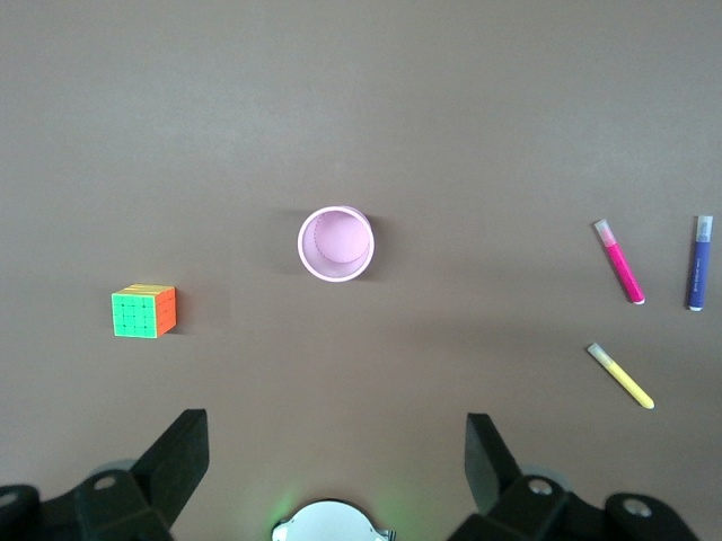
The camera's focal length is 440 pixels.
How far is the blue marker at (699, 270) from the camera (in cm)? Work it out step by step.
Actual size ~ 13.1 cm
Edge pixels: (695, 310), (705, 215)
Size in the image = sqrt((705 - 695)**2 + (310 - 215)**2) = 96 px
Depth = focal length * actual size / size in the image = 440 * 13.1 / 96 = 60.0 cm
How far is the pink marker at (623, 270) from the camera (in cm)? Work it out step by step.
Actual size ~ 13.1 cm
Edge pixels: (599, 221), (640, 303)
Size in the image = sqrt((640 - 599)**2 + (303 - 221)**2) = 92 px
Depth = focal length * actual size / size in the image = 440 * 13.1 / 92 = 62.7 cm
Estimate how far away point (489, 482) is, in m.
0.123
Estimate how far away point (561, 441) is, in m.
0.655
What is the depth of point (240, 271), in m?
0.623
